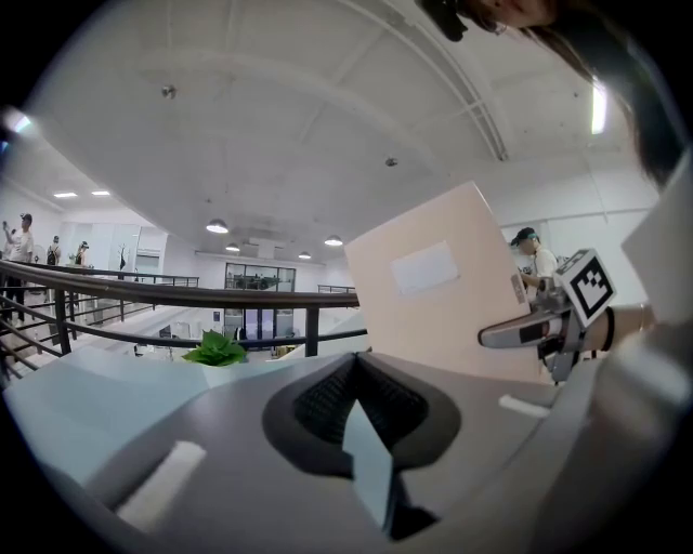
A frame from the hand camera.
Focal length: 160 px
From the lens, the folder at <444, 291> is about 0.21 meters away.
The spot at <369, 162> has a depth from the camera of 2.89 meters.
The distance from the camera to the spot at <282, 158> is 2.66 meters.
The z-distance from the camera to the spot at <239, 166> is 2.57 meters.
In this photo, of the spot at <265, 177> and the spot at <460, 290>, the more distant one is the spot at <265, 177>.
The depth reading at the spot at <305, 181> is 3.34 meters.
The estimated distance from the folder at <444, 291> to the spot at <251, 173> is 4.07 meters.
